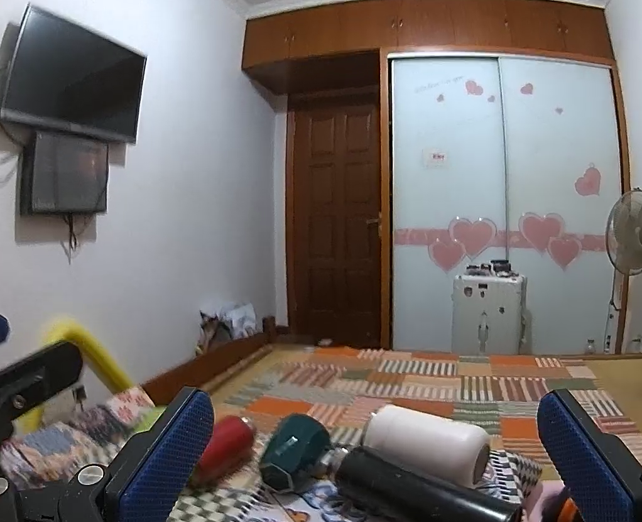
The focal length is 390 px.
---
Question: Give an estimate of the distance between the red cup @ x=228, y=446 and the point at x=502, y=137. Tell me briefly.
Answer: My estimate is 2.26 m.

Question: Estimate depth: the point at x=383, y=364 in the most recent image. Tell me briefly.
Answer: The camera is 1.40 m from the point at x=383, y=364 in the most recent image.

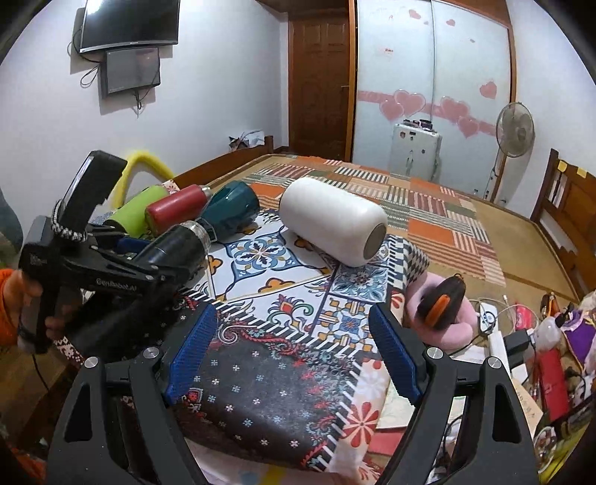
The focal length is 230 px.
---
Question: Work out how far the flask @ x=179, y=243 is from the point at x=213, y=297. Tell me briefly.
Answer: Best guess: 0.07 m.

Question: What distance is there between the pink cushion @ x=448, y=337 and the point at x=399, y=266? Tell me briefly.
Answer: 0.20 m or so.

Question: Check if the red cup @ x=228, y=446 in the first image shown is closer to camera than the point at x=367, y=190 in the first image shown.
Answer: Yes

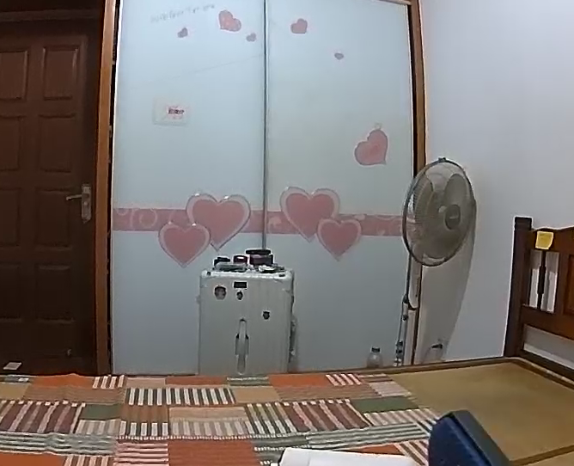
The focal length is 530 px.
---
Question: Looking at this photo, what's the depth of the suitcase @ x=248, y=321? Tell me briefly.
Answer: Looks like 2.02 m.

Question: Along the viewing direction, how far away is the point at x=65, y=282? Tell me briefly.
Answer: It's about 2.74 m away.

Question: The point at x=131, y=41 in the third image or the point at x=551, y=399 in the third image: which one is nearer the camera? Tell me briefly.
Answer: That's the point at x=551, y=399 in the third image.

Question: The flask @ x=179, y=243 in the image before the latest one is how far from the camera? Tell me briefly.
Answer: It's roughly 0.24 m from the lens.

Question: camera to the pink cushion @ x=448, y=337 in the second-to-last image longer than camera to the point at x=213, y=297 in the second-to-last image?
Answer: Yes

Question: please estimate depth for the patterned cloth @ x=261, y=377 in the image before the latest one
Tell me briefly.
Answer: It's roughly 0.17 m from the lens.

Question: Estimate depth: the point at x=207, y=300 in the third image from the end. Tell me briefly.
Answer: About 2.31 m from the camera.

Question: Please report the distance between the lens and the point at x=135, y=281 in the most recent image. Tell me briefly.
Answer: About 2.30 m.

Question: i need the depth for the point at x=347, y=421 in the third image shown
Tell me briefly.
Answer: It's 1.23 m away.

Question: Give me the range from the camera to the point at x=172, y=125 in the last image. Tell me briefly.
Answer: Roughly 2.32 m.

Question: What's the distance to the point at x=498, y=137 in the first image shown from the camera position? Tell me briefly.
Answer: I'd estimate 2.09 m.

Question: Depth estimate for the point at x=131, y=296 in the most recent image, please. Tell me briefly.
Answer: Roughly 2.29 m from the viewpoint.

